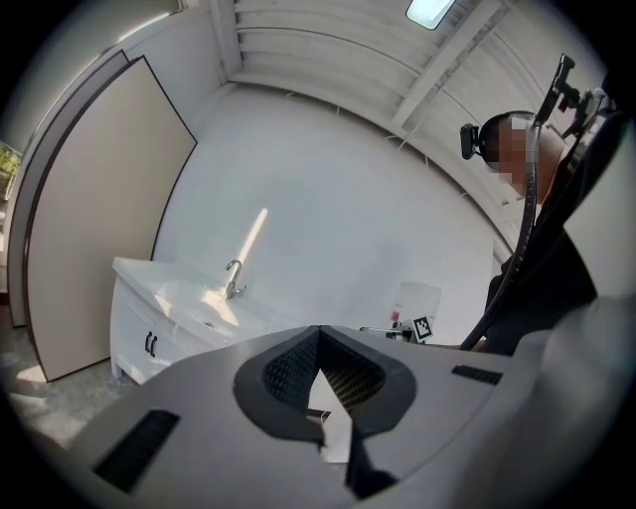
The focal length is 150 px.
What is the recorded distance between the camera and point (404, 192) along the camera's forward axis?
4.104 feet

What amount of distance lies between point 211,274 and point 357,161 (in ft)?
4.93

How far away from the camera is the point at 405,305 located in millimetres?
777

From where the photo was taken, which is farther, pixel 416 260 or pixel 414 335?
pixel 416 260

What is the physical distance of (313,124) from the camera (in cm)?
121.2

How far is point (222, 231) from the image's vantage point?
3.193ft

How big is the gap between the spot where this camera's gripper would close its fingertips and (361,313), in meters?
1.06

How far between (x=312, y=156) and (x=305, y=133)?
293 millimetres

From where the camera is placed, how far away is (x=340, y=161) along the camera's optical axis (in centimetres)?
118.9

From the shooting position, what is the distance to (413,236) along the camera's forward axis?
1.20 meters

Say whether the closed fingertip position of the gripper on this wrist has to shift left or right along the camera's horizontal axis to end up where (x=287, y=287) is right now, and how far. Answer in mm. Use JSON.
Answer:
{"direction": "left", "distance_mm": 211}

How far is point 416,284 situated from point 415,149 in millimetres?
1546

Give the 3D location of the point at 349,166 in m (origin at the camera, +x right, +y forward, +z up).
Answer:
(0.275, 1.196, 0.751)

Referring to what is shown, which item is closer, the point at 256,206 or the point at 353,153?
the point at 256,206

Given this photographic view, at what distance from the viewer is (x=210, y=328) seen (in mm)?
449

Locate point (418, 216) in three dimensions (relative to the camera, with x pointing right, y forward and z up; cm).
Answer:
(94.6, 123.8, 34.1)

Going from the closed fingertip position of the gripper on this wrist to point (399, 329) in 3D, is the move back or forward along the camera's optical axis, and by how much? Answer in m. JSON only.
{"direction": "forward", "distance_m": 0.237}

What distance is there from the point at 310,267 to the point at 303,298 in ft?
0.71

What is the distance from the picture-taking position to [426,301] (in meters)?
0.73

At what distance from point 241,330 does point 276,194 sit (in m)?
0.96

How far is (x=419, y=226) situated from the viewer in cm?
122.4

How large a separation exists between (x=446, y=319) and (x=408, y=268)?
752 mm

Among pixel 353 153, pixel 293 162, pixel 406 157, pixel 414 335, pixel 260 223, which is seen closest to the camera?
pixel 414 335

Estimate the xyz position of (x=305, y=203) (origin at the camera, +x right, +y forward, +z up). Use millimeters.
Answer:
(-90, 1091, 369)

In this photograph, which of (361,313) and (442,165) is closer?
(361,313)

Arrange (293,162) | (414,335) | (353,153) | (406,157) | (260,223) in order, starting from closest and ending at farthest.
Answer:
(414,335) → (260,223) → (293,162) → (353,153) → (406,157)

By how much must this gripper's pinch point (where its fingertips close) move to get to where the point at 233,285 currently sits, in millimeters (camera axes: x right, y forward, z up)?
(-550, 771, -160)
